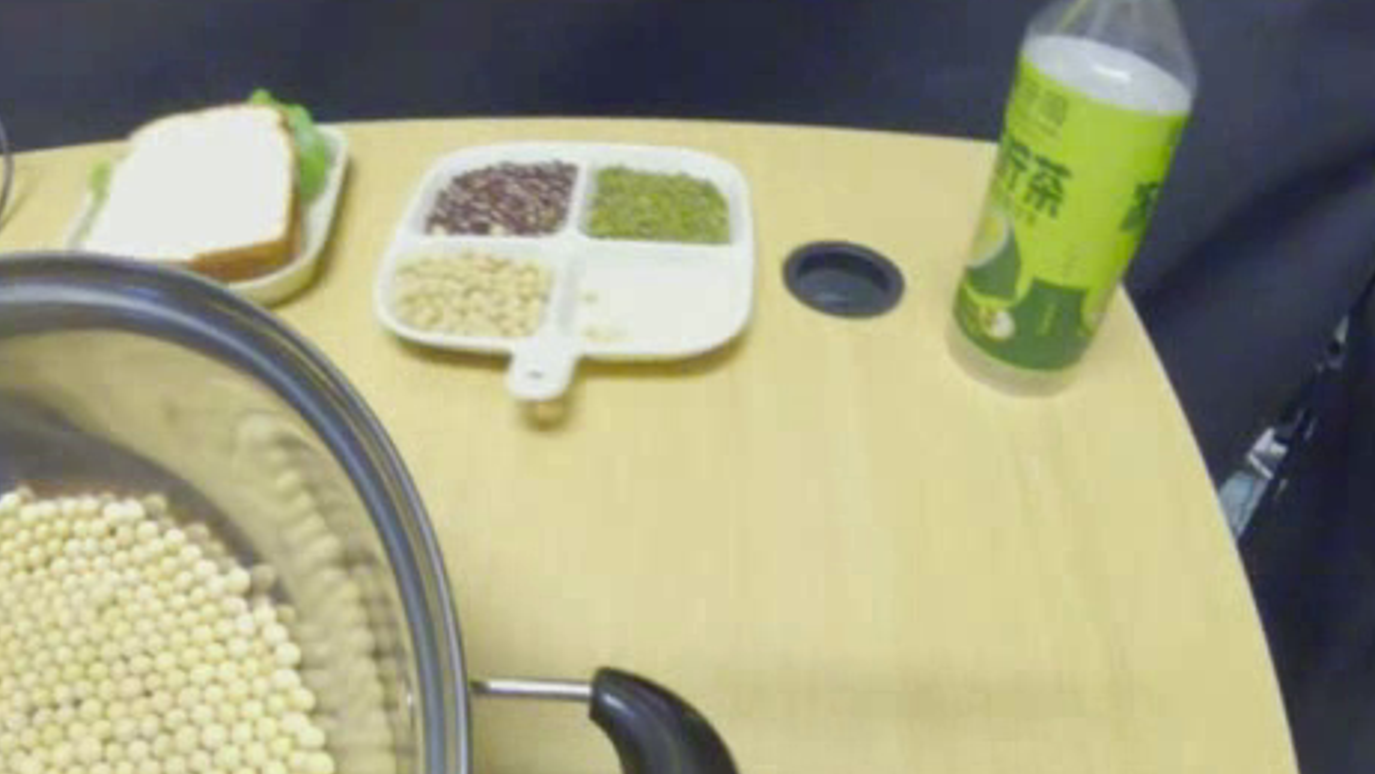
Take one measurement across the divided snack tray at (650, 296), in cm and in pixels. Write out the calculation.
True size ≈ 16.6 cm
Edges: (379, 272), (757, 272)
Apparent size = 757 - 379 = 378 px
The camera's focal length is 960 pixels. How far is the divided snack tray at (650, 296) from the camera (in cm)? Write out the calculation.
Distance from the camera = focal length × true size / apparent size = 960 × 16.6 / 378 = 42.2 cm
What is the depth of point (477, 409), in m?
0.378
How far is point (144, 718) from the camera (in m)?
0.205
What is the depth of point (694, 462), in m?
0.348
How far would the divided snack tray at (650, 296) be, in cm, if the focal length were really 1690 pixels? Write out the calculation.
Distance from the camera = focal length × true size / apparent size = 1690 × 16.6 / 378 = 74.2 cm
